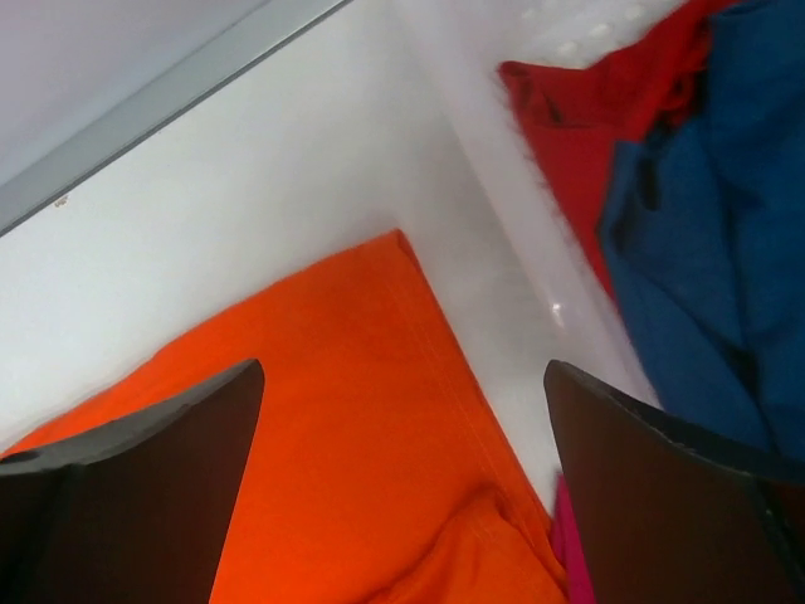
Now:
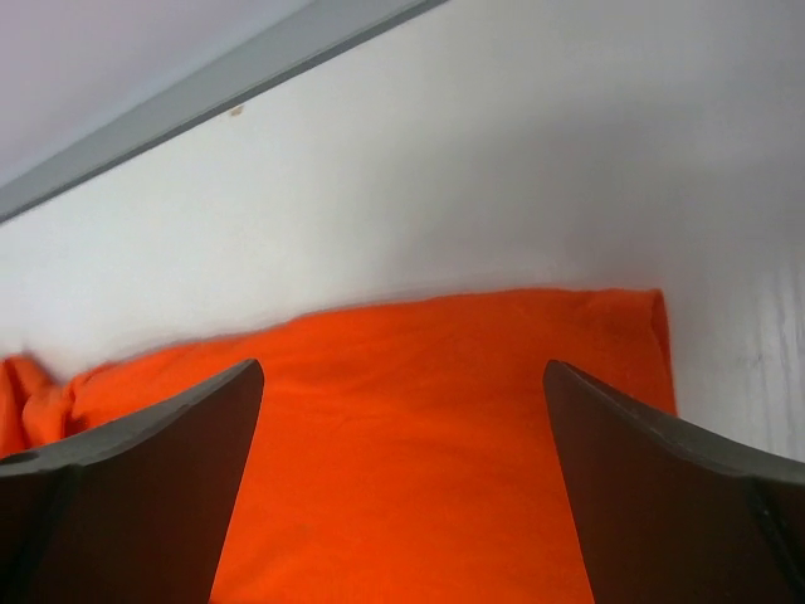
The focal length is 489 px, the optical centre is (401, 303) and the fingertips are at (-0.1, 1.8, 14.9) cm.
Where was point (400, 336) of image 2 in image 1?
[250, 327]
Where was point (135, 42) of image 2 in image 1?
out of view
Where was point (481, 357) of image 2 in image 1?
[311, 318]
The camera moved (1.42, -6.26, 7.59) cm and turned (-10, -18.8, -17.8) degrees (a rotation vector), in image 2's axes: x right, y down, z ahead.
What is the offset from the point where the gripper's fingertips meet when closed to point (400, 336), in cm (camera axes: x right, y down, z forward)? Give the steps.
In image 1: (250, 327)
Lens distortion: small
Corrected for the turn = (250, 327) rotated by (10, 18.8, 17.8) degrees = (425, 221)
Shift in y = 221 - 336 = -115 px
Pixels from centre = 221 - 303 = -82 px
Depth = (focal length * move down - pixels from centre * move ahead) / shift = (489 * (-6.26) - (-82) * 7.59) / (-115) = (-3061.14 - (-622.38)) / (-115) = -2438.76 / (-115) = 21.2 cm
Right of the camera = (x - centre x) * depth / focal length = (400 - 401) * 21.2 / 489 = 0.0 cm
Down from the camera = (y - centre y) * depth / focal length = (336 - 303) * 21.2 / 489 = 1.4 cm
From the fingertips = (right, down, depth) - fingertips = (0.0, 1.4, 21.2) - (-0.1, 1.8, 14.9) = (0.1, -0.4, 6.3) cm
Between the fingers? no
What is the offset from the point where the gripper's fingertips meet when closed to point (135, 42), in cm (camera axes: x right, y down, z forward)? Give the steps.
In image 1: out of view, so can't triangulate
Depth by eye ~ 25.3 cm
Right of the camera = (x - centre x) * depth / focal length = (135 - 401) * 25.3 / 489 = -13.8 cm
Down from the camera = (y - centre y) * depth / focal length = (42 - 303) * 25.3 / 489 = -13.5 cm
From the fingertips = (right, down, depth) - fingertips = (-13.8, -13.5, 25.3) - (-0.1, 1.8, 14.9) = (-13.7, -15.3, 10.4) cm
Between the fingers? no
